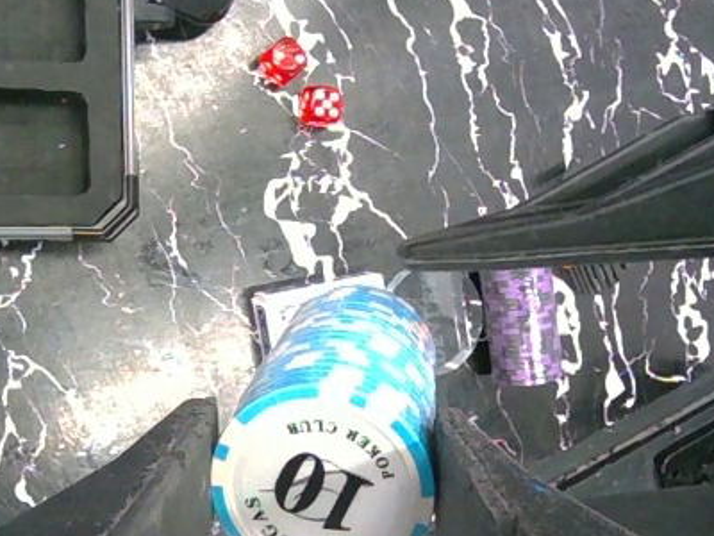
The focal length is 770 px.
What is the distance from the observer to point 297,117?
0.400 meters

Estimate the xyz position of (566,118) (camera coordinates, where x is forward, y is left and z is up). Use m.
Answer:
(0.475, -0.126, 0.089)

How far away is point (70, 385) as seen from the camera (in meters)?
0.356

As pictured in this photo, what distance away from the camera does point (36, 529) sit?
0.081 metres

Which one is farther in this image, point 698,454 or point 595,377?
point 698,454

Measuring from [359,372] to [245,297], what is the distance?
26.1 centimetres

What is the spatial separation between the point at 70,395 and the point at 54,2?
0.566ft

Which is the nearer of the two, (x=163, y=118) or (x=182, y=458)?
(x=182, y=458)

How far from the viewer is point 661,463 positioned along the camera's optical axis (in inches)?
20.47

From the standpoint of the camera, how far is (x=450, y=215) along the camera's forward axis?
44.2 cm

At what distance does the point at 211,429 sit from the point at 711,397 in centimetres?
49.5

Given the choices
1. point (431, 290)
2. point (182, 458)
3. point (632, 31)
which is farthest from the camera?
point (632, 31)

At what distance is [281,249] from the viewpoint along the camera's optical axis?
15.72 inches

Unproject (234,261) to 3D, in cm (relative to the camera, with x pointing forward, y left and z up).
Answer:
(38.9, 6.2, 0.3)

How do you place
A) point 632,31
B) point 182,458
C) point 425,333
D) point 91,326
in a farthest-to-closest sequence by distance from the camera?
point 632,31 → point 91,326 → point 425,333 → point 182,458

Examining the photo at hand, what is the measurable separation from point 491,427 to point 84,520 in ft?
1.314

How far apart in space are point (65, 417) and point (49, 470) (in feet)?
0.087

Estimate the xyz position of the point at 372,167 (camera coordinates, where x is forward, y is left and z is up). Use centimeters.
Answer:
(41.9, -0.8, 5.3)

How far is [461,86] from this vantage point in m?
0.441

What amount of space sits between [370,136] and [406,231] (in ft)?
0.180

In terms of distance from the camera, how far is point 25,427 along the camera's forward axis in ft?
1.142

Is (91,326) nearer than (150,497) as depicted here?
No

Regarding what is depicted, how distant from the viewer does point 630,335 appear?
50.6 centimetres
